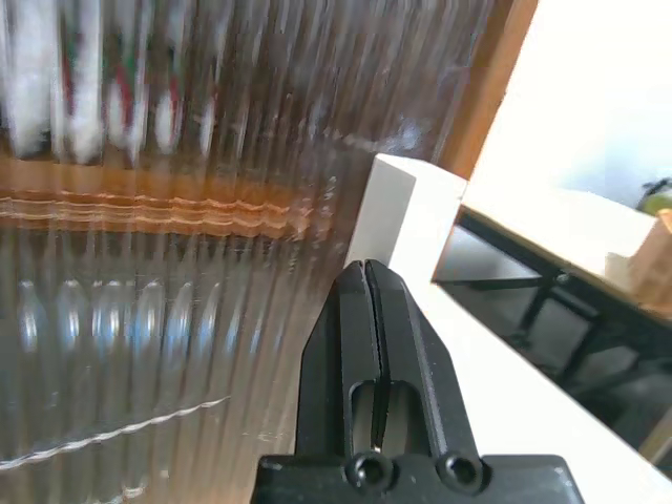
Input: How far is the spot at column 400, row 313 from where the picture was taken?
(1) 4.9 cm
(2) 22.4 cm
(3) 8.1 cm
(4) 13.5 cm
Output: (3)
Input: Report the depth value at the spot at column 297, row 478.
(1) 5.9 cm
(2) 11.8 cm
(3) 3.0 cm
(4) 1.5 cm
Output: (1)
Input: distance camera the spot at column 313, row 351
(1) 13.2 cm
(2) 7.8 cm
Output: (2)
